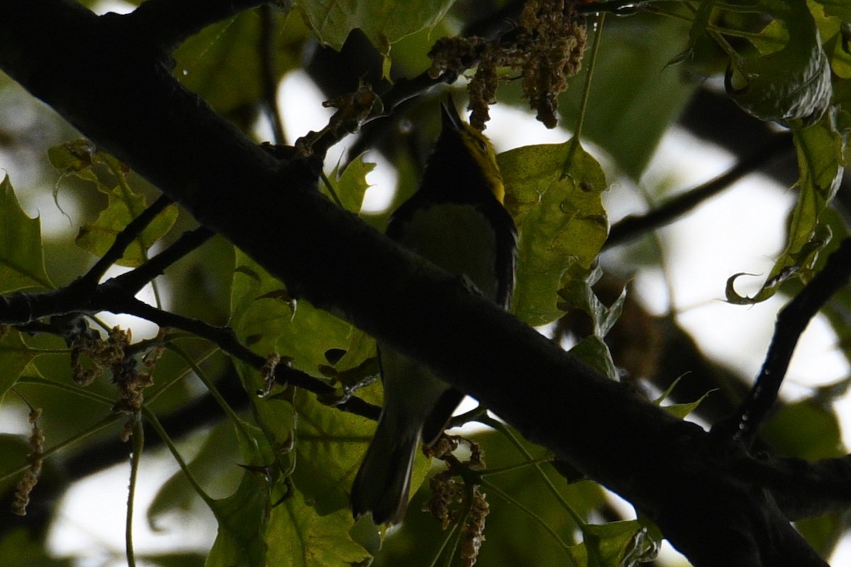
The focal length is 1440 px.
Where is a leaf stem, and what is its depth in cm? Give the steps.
Pixel: (586, 86)
Opposite edges: (567, 163), (603, 12)
Size in the image = sqrt((603 - 567)**2 + (163 - 12)**2) = 155 px
Real size ~ 3.9 cm
Distance from the camera = focal length * real size / size in the image = 1440 * 3.9 / 155 = 36.2 cm
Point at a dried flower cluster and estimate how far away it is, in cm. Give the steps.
Pixel: (118, 366)
Opposite edges: (84, 331), (141, 408)
Size in the image = sqrt((141 - 84)**2 + (408 - 331)**2) = 96 px
Real size ~ 2.3 cm
Distance from the camera = focal length * real size / size in the image = 1440 * 2.3 / 96 = 34.5 cm
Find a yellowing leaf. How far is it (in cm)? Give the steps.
Pixel: (552, 222)
Opposite edges: (545, 322), (557, 145)
Size in the image = sqrt((557 - 545)**2 + (322 - 145)**2) = 177 px
Real size ~ 4.5 cm
Distance from the camera = focal length * real size / size in the image = 1440 * 4.5 / 177 = 36.6 cm
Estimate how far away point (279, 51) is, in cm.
48.1
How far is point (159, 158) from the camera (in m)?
0.308
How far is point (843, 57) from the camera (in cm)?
35.1
